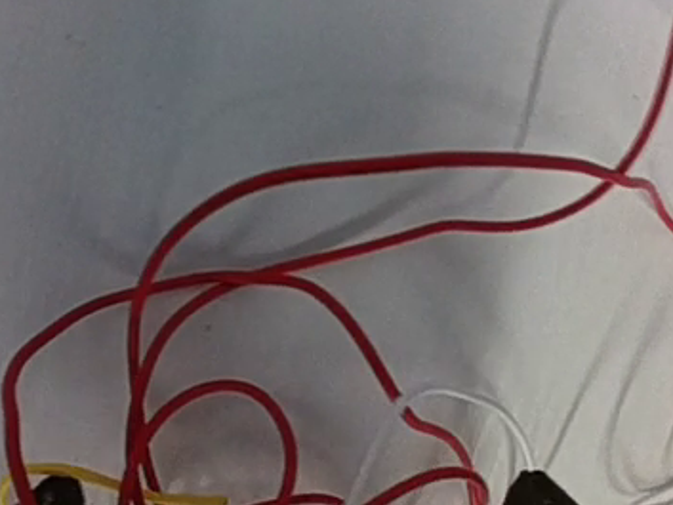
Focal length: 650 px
Work out how far pixel (178, 44) is from the camera's viewpoint. (Unit: cm) Roughly is fine.
10 cm
Tell me the distance from the viewpoint to pixel (94, 290). (Unit: cm) Roughly is fine.
10 cm
For this image, determine the depth of pixel (56, 431). (Unit: cm) Roughly is fine.
11 cm
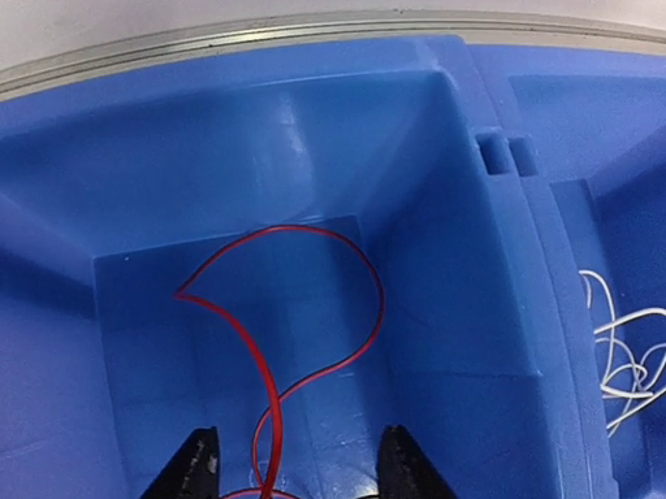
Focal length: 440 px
Work out how far pixel (103, 473) is from the camera's viewpoint. (Unit: cm) Roughly is fine.
14 cm
Tell me the distance from the viewpoint to pixel (9, 254). (Unit: cm) Roughly is fine.
11 cm
For this image, determine the depth of pixel (580, 64). (Unit: cm) Roughly is fine.
12 cm
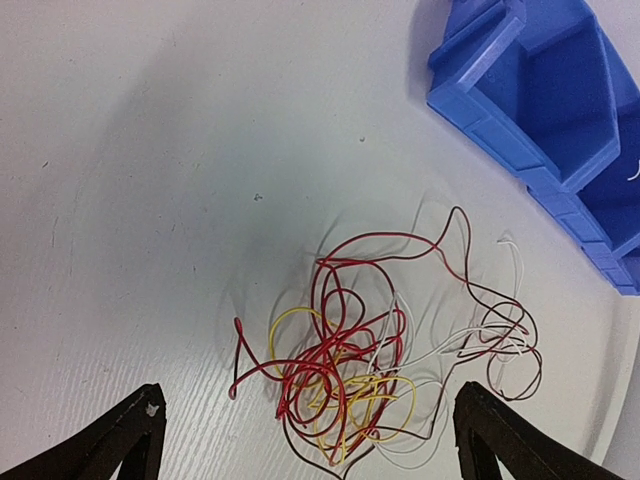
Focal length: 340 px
Work out how far pixel (554, 66) is from the camera's viewpoint. (Unit: cm) Roughly is fine.
29 cm
Tell me the distance from the viewpoint to pixel (344, 152). (Unit: cm) Roughly is fine.
23 cm
For this image, determine the depth of pixel (544, 385). (Unit: cm) Roughly is fine.
31 cm
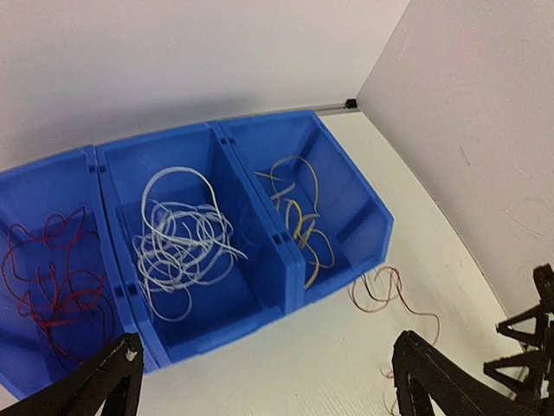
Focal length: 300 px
Work out how far pixel (40, 153) is from the camera's viewpoint. (Unit: cm) Roughly is fine.
38 cm
Tell me the distance from the viewpoint to pixel (483, 113). (Unit: cm) Roughly is fine.
45 cm
For this image, determine the depth of pixel (343, 153). (Unit: cm) Roughly is fine.
39 cm
